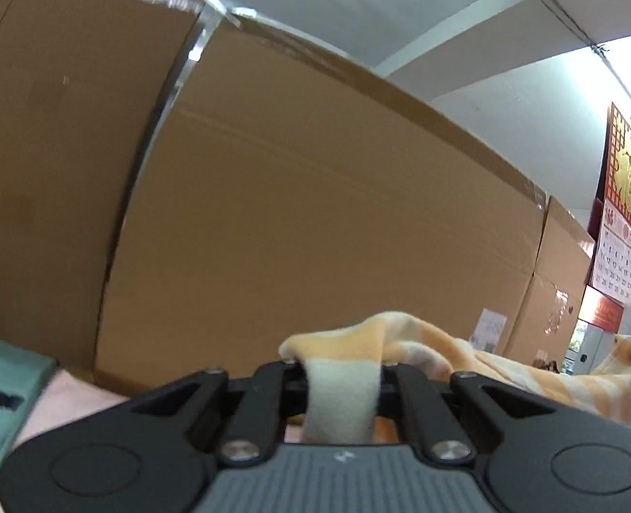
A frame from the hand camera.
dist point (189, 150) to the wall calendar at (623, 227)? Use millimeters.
1128
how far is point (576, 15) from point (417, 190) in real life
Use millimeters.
855
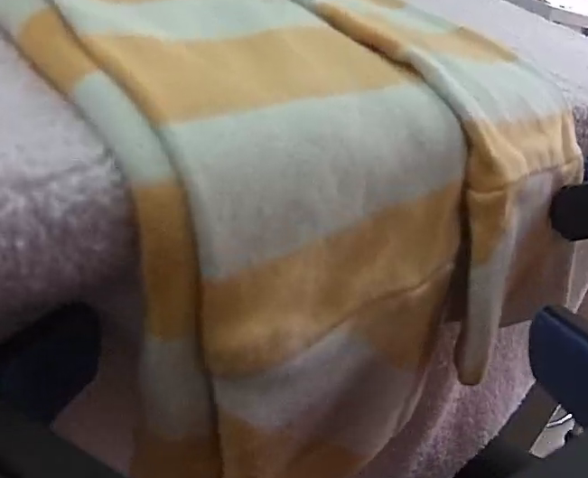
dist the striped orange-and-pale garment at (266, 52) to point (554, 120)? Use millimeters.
108
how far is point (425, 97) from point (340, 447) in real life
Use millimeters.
83
